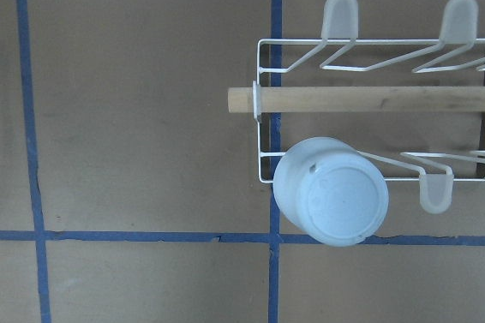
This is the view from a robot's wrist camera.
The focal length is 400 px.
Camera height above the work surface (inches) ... 16
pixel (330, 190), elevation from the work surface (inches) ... 6
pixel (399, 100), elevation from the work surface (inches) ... 7
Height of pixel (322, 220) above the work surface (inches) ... 6
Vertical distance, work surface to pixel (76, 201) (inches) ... 0
